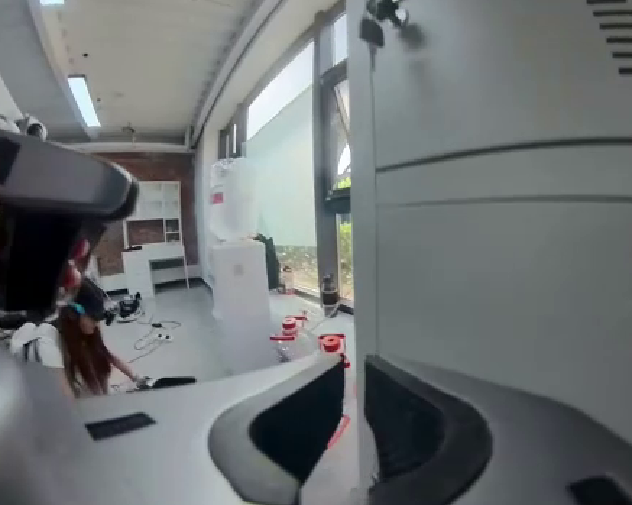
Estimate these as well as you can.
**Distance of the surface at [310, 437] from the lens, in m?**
0.075 meters

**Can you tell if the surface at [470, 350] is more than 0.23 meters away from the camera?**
no

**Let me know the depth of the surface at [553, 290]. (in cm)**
7.5 centimeters

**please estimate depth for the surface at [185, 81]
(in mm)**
2236 millimeters

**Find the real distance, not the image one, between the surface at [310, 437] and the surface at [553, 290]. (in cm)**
14.2 centimeters

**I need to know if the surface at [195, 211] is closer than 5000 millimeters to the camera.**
yes

